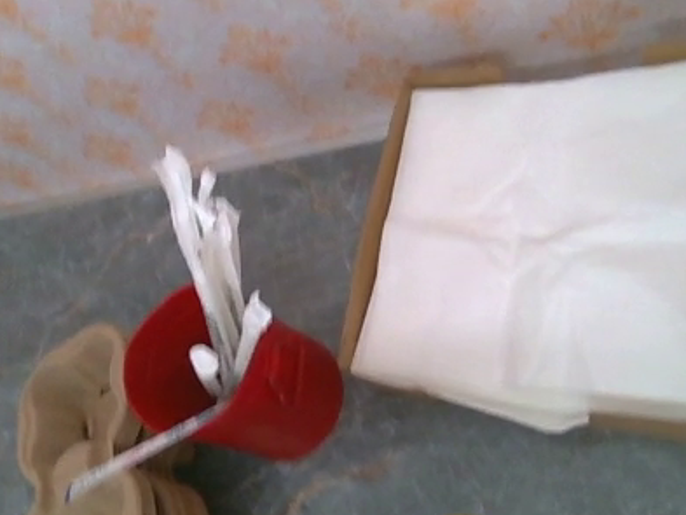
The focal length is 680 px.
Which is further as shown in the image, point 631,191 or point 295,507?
point 295,507

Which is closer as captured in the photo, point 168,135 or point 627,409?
point 627,409

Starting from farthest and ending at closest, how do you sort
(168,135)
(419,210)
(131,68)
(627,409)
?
(168,135)
(131,68)
(419,210)
(627,409)

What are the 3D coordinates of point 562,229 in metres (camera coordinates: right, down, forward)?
(0.124, -0.015, 0.397)

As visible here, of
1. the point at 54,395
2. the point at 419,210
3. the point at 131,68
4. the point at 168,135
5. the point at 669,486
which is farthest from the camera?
the point at 168,135

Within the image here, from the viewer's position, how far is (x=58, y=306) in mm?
647

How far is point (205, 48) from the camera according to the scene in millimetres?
498

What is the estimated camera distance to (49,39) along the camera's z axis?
1.641ft

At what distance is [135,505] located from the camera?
1.250 feet

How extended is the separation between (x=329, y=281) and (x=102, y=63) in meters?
0.245

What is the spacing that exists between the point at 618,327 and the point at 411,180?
0.162 m

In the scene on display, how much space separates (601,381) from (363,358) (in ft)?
0.441

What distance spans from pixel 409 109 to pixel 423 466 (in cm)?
23.8

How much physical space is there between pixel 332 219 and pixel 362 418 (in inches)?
6.23

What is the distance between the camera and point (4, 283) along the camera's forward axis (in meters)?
0.703

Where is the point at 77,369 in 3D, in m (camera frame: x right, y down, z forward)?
(-0.195, 0.082, 0.484)

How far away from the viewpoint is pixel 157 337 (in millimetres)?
431

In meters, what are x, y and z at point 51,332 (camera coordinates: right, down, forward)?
(-0.282, 0.073, 0.638)

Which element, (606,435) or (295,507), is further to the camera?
(295,507)

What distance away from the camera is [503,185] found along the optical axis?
1.400 ft

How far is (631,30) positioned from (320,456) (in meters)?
0.342

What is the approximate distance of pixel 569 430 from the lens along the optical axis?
0.396m

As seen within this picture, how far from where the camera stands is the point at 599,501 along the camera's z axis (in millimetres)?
375
